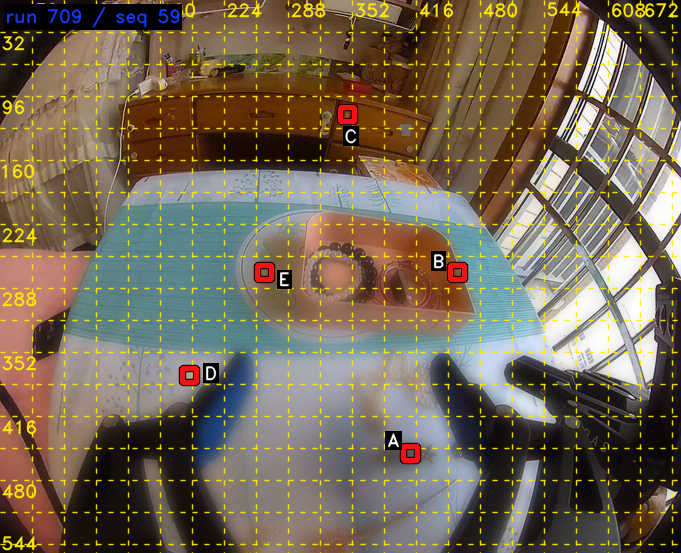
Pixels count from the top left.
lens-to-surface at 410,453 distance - 18.3 cm
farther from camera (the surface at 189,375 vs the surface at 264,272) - the surface at 264,272
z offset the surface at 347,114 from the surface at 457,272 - 45.9 cm
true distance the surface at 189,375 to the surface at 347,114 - 87.0 cm
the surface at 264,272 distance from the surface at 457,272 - 22.0 cm
